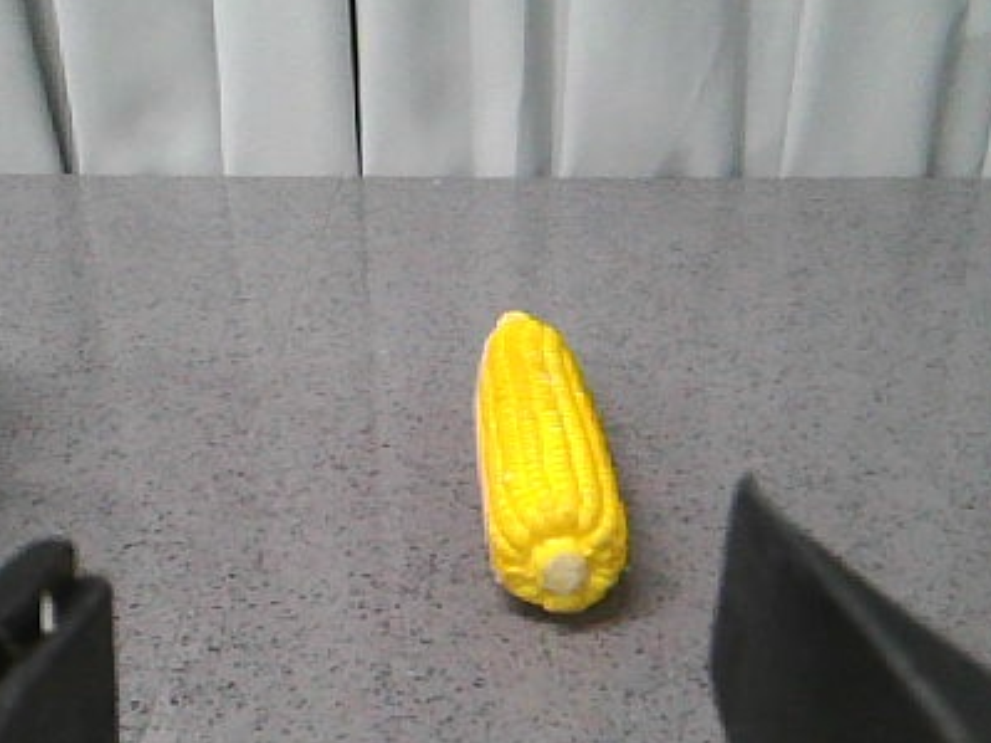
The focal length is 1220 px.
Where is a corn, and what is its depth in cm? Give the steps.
Pixel: (547, 478)
Opposite edges: (481, 469), (609, 453)
Apparent span = √((609 - 481)² + (469 - 453)²) = 129 px
Physical span ≈ 4.5 cm
Distance = focal length · physical span / apparent span = 1220 · 4.5 / 129 = 42.6 cm
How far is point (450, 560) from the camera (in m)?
0.449
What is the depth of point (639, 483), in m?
0.488
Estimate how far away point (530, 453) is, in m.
0.426
